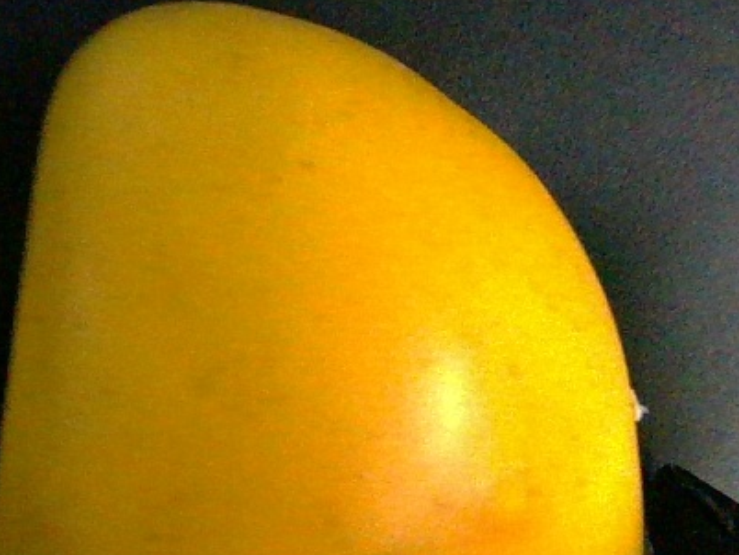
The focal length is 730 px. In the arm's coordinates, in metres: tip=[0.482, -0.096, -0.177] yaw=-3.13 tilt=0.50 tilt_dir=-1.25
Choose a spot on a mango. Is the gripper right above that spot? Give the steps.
Mango: at (304, 407)
Going straight down, the gripper lands at: (342, 487)
Offset right in the image: about 0.000 m
Offset up in the image: about 0.018 m
Image right, in the arm's axes = (cos(yaw), sin(yaw)) = (cos(-3.13), sin(-3.13)) = (-1.000, -0.012)
Image up, in the arm's axes = (-sin(yaw), cos(yaw)) = (0.012, -1.000)
Move = offset right * image right + offset up * image up = 0.000 * (-1.000, -0.012) + 0.018 * (0.012, -1.000) = (0.000, -0.018) m
New position = tip + move = (0.482, -0.096) + (0.000, -0.018) = (0.482, -0.114) m
Distance to move = sqrt(0.000^2 + (-0.018)^2) = 0.018 m
Lined up (within 0.02 m)? 0.018 < 0.02, so yes
